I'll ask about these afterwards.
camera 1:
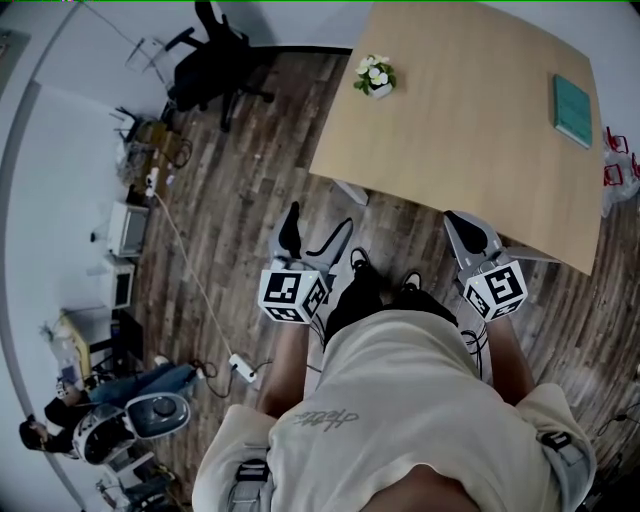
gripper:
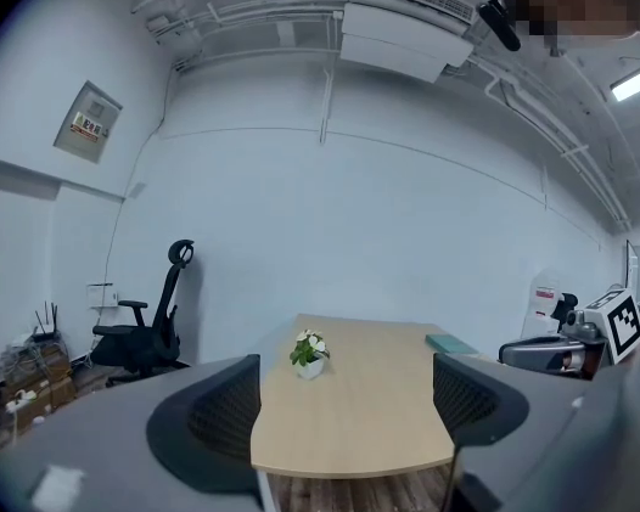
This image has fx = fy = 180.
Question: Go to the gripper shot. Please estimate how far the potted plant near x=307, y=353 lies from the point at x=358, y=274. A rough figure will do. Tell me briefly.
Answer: It's about 3 ft.

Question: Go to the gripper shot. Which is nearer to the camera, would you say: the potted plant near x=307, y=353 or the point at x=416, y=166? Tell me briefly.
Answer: The potted plant near x=307, y=353.

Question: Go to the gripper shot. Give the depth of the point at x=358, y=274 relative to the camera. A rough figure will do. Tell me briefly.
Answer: The camera is 4 ft from the point at x=358, y=274.

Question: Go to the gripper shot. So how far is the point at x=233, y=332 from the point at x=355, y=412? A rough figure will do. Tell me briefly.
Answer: I'd say 4 ft.

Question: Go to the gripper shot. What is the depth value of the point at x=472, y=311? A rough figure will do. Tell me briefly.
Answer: 4 ft, roughly.

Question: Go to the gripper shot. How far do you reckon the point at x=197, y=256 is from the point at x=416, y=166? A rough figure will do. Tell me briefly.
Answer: Best guess: 6 ft.

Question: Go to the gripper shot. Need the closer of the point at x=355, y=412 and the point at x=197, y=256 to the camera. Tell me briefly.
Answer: The point at x=355, y=412 is closest.

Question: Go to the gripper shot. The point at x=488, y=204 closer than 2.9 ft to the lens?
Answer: No

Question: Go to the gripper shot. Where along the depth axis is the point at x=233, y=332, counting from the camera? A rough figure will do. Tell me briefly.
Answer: Around 4 ft.

